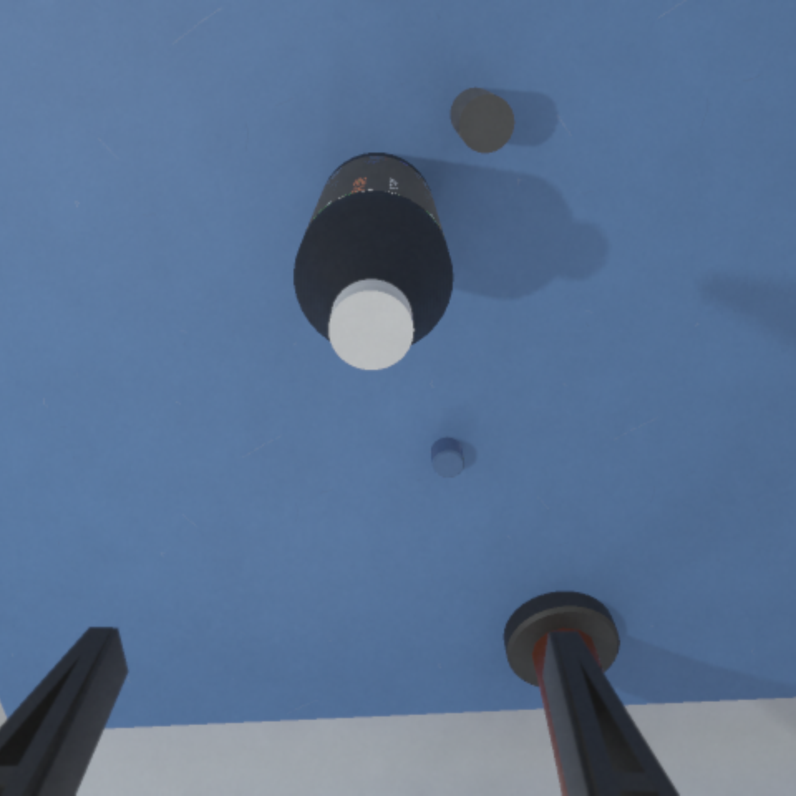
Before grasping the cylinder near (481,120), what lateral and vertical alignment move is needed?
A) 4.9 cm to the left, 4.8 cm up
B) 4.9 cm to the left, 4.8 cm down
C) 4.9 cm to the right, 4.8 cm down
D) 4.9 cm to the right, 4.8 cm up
D)

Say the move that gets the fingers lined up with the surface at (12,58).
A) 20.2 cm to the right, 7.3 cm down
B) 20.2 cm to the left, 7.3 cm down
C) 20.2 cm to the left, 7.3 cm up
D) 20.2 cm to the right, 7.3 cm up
C)

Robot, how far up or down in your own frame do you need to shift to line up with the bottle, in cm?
1.1 cm up.

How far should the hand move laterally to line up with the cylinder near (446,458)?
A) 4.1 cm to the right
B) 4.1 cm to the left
A)

